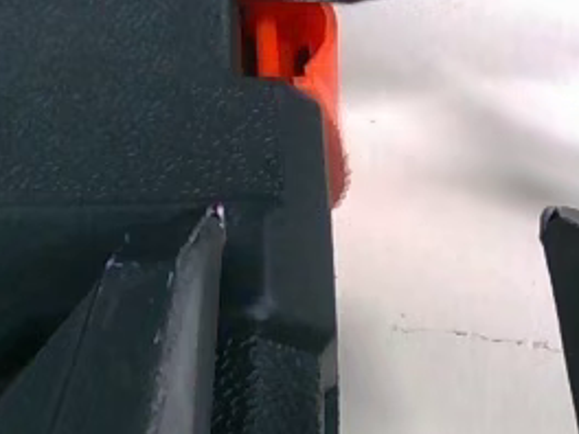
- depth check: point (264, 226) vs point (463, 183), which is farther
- Point (463, 183)
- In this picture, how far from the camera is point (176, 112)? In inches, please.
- 4.7 in
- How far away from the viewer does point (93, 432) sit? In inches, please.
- 2.6 in
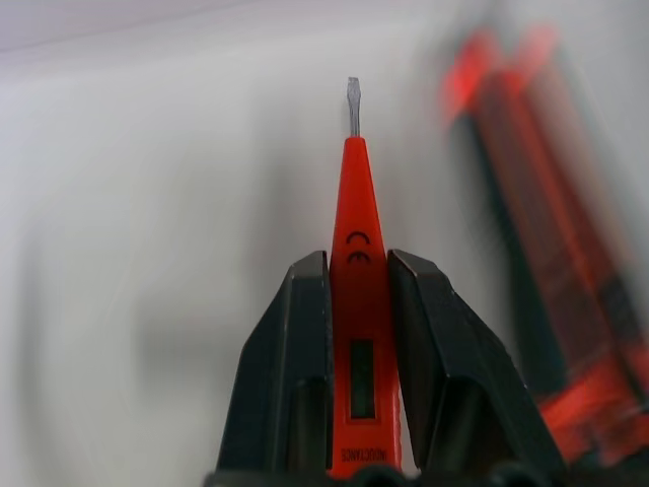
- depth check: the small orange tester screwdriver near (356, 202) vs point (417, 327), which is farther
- The small orange tester screwdriver near (356, 202)
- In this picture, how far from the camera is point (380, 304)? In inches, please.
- 3.4 in
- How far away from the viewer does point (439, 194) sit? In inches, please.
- 4.9 in
